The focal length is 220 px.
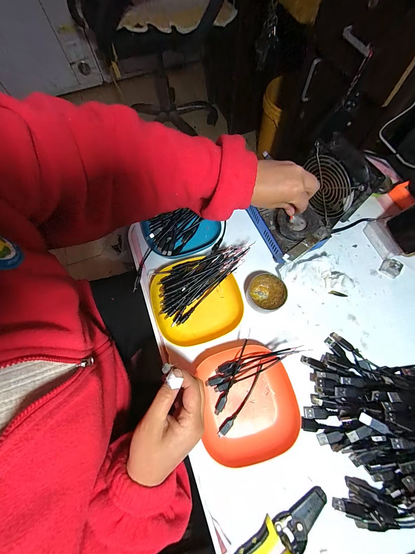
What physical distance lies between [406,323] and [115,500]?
1.531ft

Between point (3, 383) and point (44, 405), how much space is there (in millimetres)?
38

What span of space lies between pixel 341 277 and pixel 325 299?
0.04 m

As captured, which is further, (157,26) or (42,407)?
(157,26)

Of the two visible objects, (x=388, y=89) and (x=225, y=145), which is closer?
(x=225, y=145)

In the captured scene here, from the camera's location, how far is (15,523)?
0.524ft

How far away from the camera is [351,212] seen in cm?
41.7

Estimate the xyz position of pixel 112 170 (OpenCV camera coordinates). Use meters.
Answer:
(-0.118, -0.132, 0.276)

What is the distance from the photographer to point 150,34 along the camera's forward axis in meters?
0.75

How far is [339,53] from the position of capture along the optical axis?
20.81 inches

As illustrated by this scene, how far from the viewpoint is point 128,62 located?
1.07m

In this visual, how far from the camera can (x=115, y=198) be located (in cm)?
29.8

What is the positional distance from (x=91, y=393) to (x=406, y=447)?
394mm

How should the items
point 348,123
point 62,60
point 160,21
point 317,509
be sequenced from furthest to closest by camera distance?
1. point 62,60
2. point 160,21
3. point 348,123
4. point 317,509

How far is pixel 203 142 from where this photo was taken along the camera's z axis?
0.967 feet

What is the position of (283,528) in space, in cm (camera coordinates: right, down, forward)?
(9.3, 31.0, 27.5)

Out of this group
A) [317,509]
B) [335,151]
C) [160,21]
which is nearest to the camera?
[317,509]

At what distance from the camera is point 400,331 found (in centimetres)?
36.6

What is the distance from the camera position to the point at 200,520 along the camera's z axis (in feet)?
1.65

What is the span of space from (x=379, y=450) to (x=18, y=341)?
1.434 ft

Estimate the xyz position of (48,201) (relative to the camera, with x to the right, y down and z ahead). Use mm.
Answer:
(-188, -90, 265)

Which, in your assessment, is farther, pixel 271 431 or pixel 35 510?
pixel 271 431

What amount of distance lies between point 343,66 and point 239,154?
51.0 centimetres
